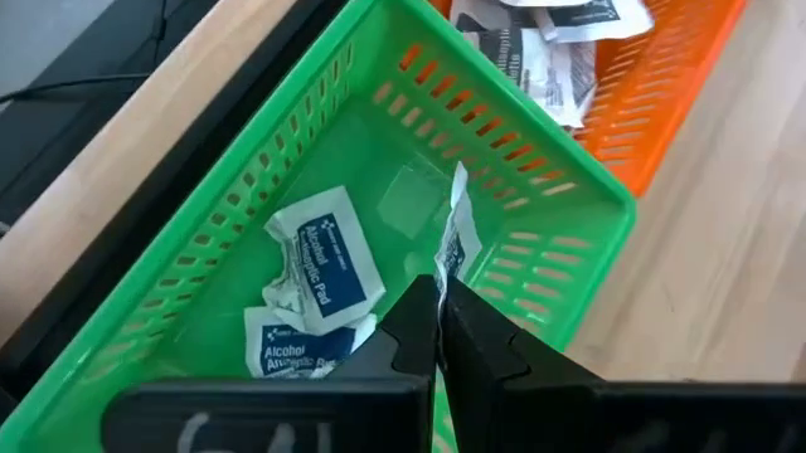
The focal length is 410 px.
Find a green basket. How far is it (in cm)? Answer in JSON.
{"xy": [393, 105], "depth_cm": 15.7}
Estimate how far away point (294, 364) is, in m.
0.144
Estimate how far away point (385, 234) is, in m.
0.166
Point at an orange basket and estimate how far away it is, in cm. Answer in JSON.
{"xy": [652, 67], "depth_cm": 17.1}
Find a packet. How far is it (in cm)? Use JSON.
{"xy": [325, 291], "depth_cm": 15.1}
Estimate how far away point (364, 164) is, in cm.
16.4
